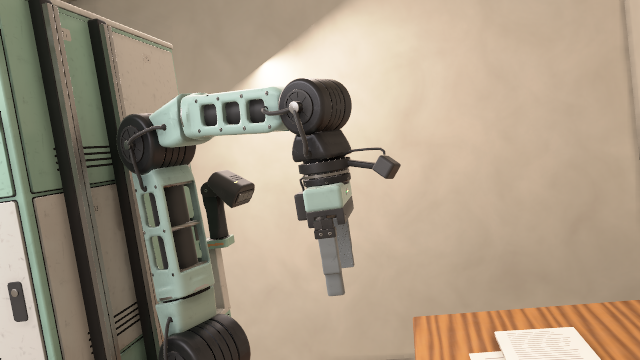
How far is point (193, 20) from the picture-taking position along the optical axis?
9.877ft

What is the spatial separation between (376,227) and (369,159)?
427mm

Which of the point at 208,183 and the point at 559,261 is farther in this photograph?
the point at 559,261

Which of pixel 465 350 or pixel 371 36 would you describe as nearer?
pixel 465 350

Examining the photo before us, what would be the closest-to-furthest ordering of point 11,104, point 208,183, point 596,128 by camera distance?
point 11,104
point 208,183
point 596,128

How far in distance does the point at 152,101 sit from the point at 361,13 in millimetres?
2055

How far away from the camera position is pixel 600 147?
268.0 cm

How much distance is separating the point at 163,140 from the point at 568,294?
9.080ft

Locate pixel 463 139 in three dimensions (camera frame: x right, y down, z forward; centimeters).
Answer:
(85.5, -24.1, 280.2)

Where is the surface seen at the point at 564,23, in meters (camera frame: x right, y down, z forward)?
(1.377, -0.882, 2.650)

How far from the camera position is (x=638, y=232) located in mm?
2689

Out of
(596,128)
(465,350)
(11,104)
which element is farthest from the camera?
(596,128)

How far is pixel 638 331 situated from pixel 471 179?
1506 mm

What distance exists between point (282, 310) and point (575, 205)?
1.906 m

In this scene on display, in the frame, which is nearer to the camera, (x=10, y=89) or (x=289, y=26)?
(x=10, y=89)

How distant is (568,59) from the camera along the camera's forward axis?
2.664 metres

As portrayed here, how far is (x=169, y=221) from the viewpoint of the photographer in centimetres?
77.2

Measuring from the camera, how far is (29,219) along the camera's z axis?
0.679 metres

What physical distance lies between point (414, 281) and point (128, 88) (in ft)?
7.694

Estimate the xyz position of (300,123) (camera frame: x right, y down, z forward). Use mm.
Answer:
(-24, -69, 577)

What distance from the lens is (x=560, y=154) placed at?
2.719 metres

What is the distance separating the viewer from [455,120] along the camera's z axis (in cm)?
279.9

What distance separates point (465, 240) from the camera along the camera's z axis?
2.856 meters
